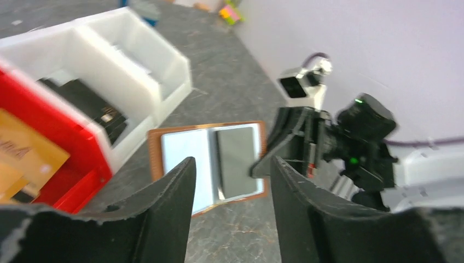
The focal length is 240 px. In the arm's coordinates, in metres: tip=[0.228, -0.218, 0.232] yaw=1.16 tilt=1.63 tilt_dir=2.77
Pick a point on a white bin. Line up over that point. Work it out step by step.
White bin: pixel (63, 52)
Spot straight below the gripper: (129, 252)
Offset right in the picture ≈ -0.173 m
Offset up in the picture ≈ 0.218 m
Picture right, in the arm's axes = (cos(yaw), sin(yaw)) = (cos(1.16), sin(1.16)) = (0.399, 0.917)
Picture up, in the arm's axes = (-sin(yaw), cos(yaw)) = (-0.917, 0.399)
Move = offset right * picture right + offset up * picture up = -0.173 * (0.399, 0.917) + 0.218 * (-0.917, 0.399) = (-0.269, -0.072) m
Goal = tip + move = (0.228, -0.218) + (-0.269, -0.072) = (-0.041, -0.290) m
Distance to move = sqrt((-0.269)^2 + (-0.072)^2) = 0.278 m
Lined up already (within 0.02 m)? 0.278 >= 0.02, so no
